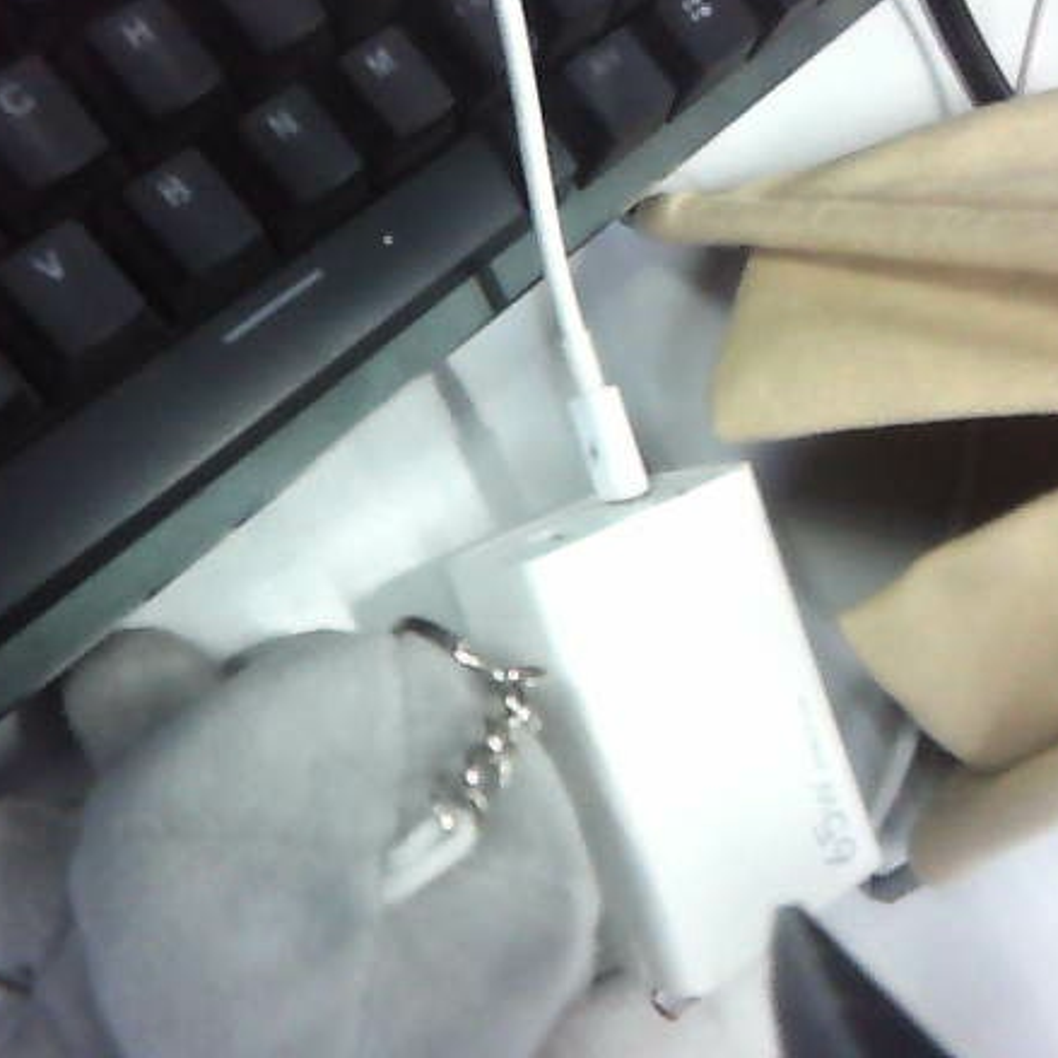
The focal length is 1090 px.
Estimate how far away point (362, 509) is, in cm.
18.1
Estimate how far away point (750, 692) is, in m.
0.162
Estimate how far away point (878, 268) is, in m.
0.166
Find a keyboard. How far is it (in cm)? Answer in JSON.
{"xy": [102, 196], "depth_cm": 14.0}
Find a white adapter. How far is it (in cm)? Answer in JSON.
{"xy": [690, 733], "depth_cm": 15.7}
